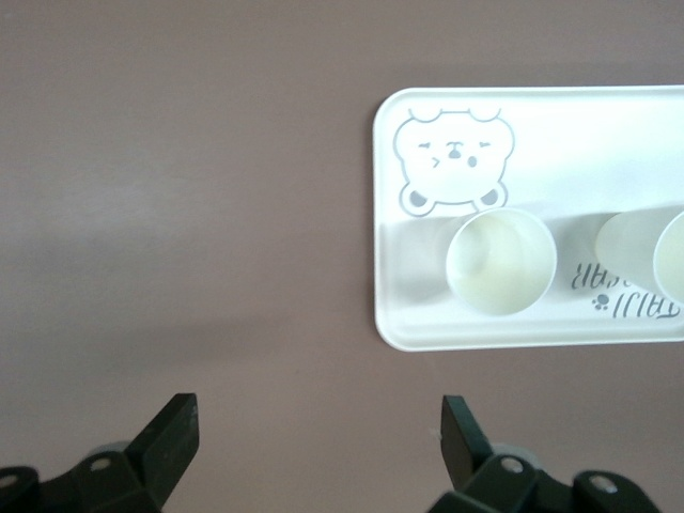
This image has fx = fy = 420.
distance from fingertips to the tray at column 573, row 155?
321 mm
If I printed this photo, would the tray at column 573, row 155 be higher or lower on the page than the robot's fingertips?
higher
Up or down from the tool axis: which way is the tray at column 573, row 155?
up
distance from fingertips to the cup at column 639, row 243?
281 mm
